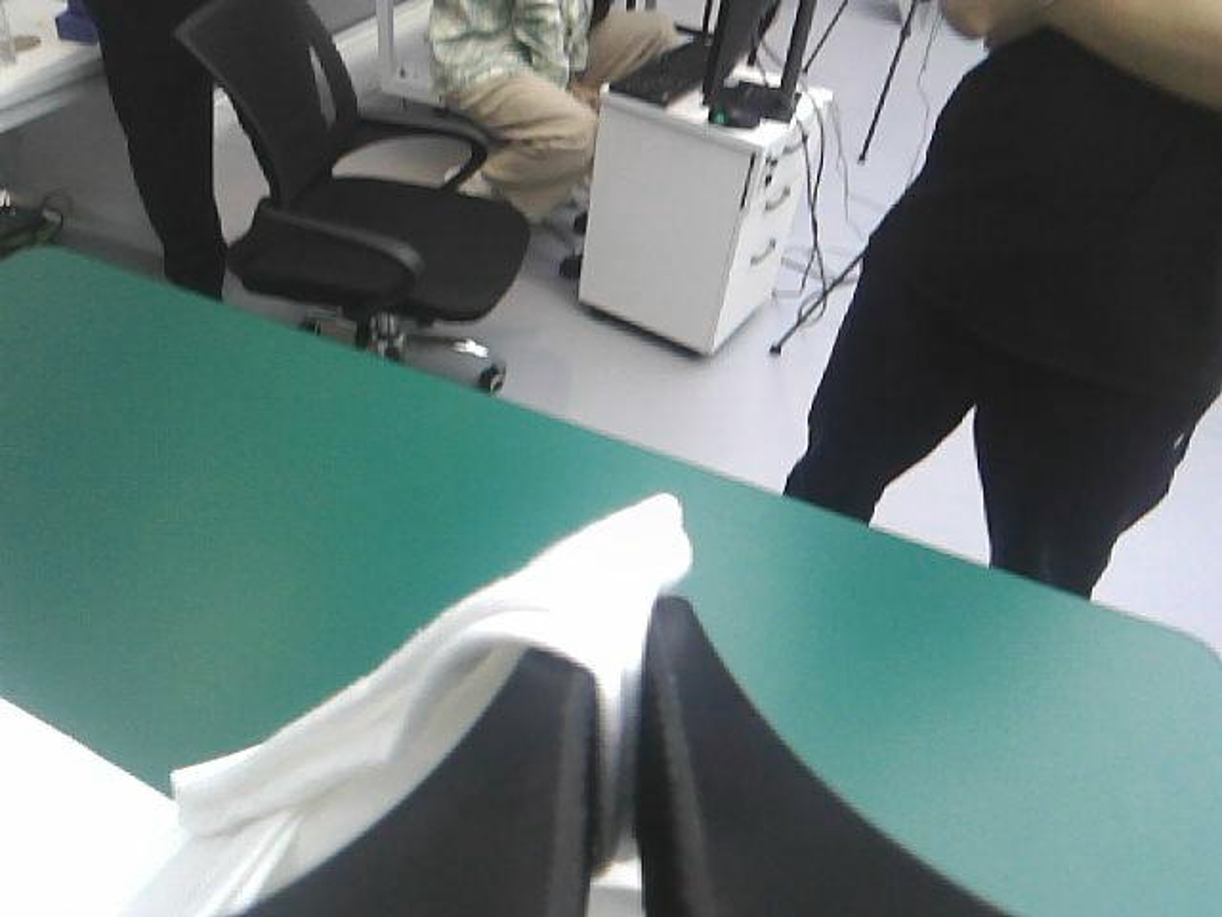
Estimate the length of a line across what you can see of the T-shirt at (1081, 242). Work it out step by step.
True size ≈ 27.3 cm
Edge pixels: (1024, 357), (1157, 90)
Size in pixels = √((1157 - 1024)² + (357 - 90)²) = 298 px
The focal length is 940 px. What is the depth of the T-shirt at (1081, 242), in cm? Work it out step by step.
Depth = focal length × true size / size in pixels = 940 × 27.3 / 298 = 86.1 cm
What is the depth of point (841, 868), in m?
0.065
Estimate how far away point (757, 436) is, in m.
2.104
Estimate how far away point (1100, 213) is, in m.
0.874
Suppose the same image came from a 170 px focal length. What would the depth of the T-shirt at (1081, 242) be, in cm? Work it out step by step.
Depth = focal length × true size / size in pixels = 170 × 27.3 / 298 = 15.6 cm
